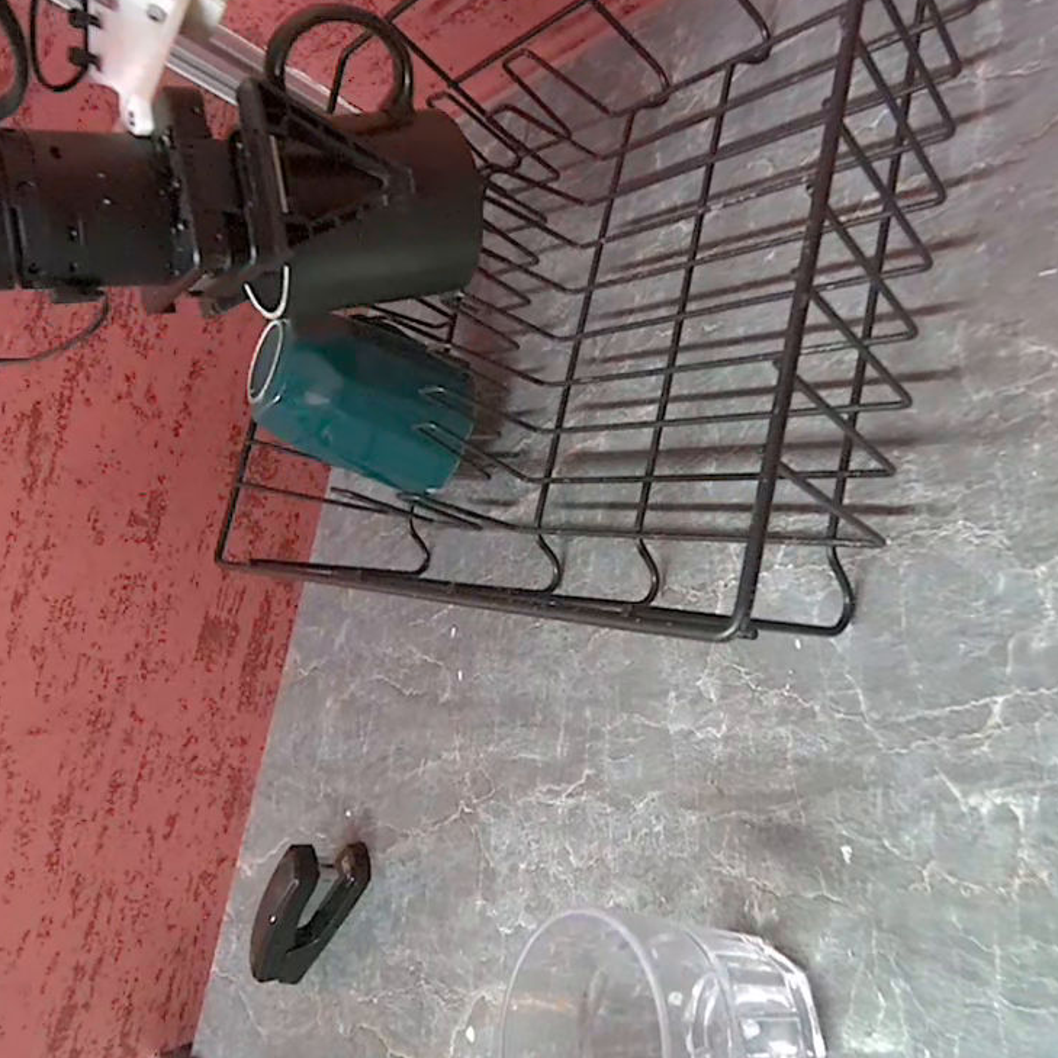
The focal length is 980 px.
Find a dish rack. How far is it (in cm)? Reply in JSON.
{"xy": [706, 125], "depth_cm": 52.7}
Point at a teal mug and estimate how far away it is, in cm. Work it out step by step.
Position in the image: (359, 396)
Endpoints: (255, 358), (469, 439)
Apparent size = sqrt((469 - 255)^2 + (439 - 358)^2) = 229 px
True size: about 12.4 cm
Depth = focal length * true size / apparent size = 980 * 12.4 / 229 = 53.1 cm
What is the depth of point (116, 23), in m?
0.399
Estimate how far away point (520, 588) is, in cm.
52.5
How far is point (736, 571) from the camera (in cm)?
43.9
